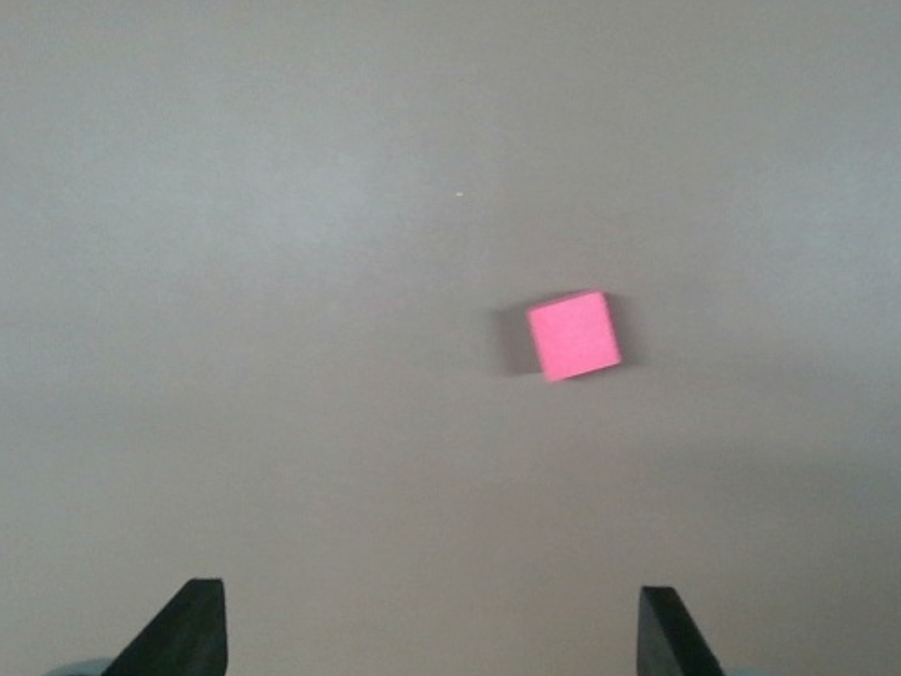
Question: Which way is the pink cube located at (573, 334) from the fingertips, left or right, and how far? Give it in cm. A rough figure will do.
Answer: Close to 9 cm right.

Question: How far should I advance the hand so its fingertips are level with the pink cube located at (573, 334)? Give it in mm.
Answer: 401 mm ahead.

